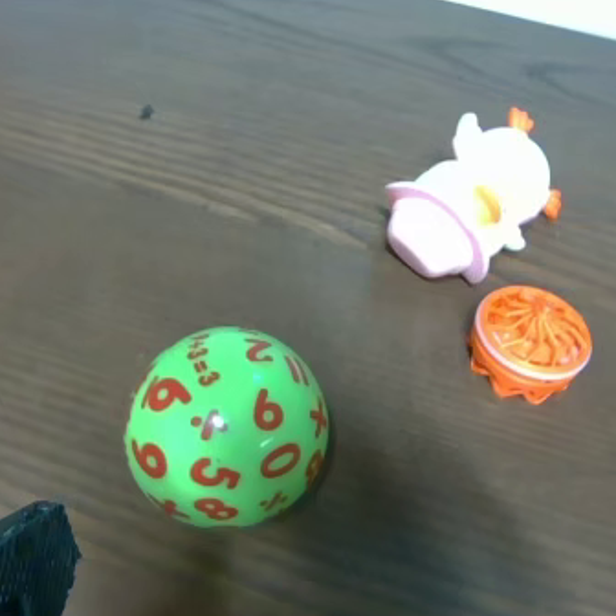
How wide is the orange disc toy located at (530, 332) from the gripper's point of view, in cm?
5.0

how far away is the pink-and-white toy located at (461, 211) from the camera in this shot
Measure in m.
0.274

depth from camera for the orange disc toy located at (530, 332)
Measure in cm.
25.6

